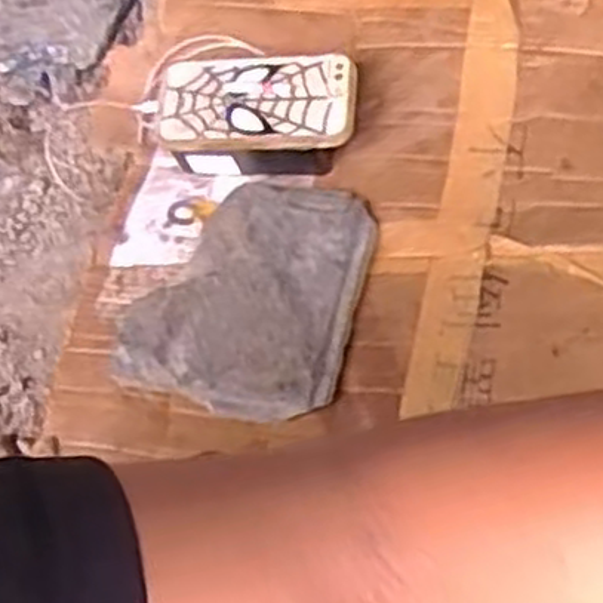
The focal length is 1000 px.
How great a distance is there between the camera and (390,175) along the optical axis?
79.8cm

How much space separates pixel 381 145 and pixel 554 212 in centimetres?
15.6

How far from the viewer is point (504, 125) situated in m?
0.785

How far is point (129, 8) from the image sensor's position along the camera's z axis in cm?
94.5

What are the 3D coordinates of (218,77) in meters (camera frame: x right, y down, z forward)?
(-0.063, -0.178, 0.808)

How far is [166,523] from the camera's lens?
229 millimetres

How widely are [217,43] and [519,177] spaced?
0.274 m

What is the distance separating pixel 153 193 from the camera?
0.836 m

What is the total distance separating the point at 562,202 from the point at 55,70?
45.3 centimetres

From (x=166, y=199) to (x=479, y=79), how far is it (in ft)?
0.892

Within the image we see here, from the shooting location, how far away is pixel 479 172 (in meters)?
0.778

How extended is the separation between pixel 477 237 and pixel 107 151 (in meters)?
0.329

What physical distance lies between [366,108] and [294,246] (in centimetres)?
14.5

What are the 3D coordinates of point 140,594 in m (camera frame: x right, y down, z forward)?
(-0.033, 0.061, 0.218)

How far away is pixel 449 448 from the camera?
9.75 inches

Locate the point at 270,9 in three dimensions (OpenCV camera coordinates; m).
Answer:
(-0.024, -0.249, 0.858)

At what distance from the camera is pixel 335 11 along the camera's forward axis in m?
0.849

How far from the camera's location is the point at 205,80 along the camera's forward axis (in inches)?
31.84
